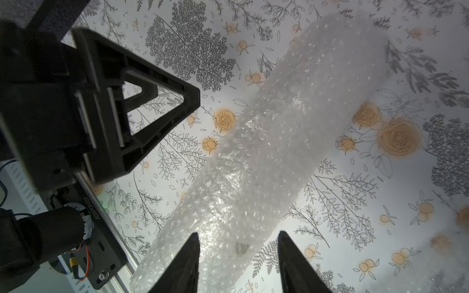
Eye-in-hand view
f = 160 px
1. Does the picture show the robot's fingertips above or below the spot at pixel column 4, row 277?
In the picture, the robot's fingertips are above the spot at pixel column 4, row 277.
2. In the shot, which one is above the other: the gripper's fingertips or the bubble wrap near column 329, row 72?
In the shot, the bubble wrap near column 329, row 72 is above the gripper's fingertips.
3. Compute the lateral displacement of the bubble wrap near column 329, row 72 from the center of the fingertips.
Maybe 7.6 cm right.
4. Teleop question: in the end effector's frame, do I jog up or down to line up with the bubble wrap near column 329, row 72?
Go up.
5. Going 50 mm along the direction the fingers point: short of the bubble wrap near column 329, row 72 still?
yes
